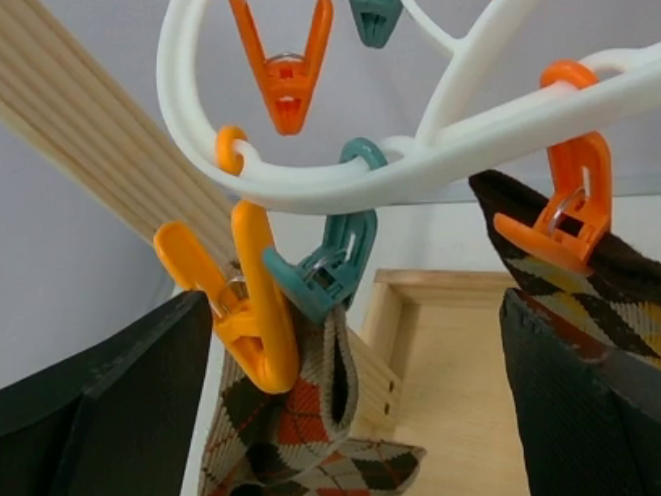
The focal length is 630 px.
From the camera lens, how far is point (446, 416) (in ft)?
1.87

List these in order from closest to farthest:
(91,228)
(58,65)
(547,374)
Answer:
(547,374)
(58,65)
(91,228)

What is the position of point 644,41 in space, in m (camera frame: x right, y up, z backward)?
(0.247, 0.163, -0.482)

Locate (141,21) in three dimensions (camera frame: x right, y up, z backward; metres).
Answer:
(-0.183, 0.219, -0.605)

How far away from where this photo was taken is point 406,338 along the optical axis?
622 mm

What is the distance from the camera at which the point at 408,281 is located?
602 millimetres

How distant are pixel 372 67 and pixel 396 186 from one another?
1.560ft

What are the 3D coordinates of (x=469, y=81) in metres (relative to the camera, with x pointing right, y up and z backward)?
(0.029, 0.035, -0.130)

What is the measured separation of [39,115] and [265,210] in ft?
0.48

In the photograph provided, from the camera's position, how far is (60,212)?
73.8 cm

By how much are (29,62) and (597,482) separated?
0.25 m

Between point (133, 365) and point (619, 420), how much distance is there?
7.2 centimetres

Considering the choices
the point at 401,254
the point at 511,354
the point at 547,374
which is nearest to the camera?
the point at 547,374

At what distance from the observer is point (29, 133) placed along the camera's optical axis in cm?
25.9

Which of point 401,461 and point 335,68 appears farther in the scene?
point 335,68

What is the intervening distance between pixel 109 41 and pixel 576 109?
0.62 m

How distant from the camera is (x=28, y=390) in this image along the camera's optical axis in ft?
0.30

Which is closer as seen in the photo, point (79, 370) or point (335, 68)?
point (79, 370)

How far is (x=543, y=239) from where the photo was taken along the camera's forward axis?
0.16 m

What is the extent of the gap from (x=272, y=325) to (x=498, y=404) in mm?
430

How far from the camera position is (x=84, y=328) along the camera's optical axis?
772mm

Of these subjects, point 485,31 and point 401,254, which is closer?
point 485,31

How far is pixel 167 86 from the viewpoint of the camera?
0.18 meters
